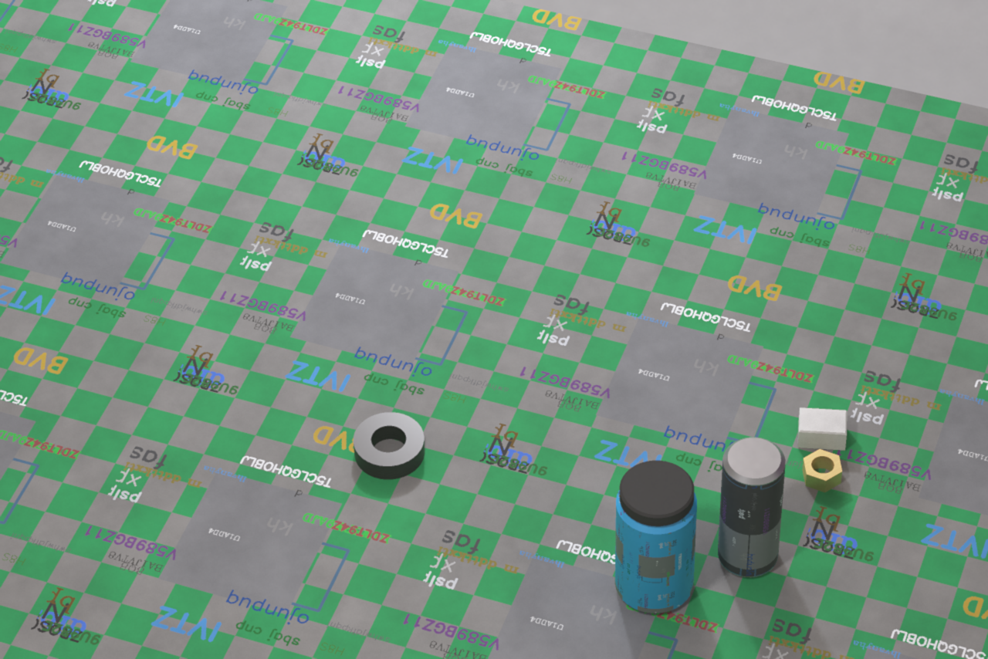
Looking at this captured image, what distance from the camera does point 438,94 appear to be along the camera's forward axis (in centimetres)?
303.9

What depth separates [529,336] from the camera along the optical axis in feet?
9.224

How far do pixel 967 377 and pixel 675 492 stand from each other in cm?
39.6

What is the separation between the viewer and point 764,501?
253.3 cm

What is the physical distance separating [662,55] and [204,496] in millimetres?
722

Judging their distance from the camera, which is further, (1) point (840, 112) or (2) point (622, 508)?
(1) point (840, 112)

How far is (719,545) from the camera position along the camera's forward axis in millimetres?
2606

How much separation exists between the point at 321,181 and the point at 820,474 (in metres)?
0.610

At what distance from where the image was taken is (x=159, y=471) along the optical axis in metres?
2.709

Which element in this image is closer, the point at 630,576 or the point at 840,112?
the point at 630,576

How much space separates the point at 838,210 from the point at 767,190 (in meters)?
0.073

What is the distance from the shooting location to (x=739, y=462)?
2527 millimetres

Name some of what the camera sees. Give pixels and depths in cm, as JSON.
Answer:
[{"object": "nut", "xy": [820, 478], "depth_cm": 266.4}, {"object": "block", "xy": [822, 429], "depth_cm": 269.4}]

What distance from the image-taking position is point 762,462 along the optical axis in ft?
8.288

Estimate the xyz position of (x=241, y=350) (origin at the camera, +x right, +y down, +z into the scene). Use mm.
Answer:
(-236, 20, 2807)

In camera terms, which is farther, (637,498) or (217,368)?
(217,368)

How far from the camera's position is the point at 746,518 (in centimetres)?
254.8

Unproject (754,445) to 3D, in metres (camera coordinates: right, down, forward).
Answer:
(0.221, 0.099, 2.539)
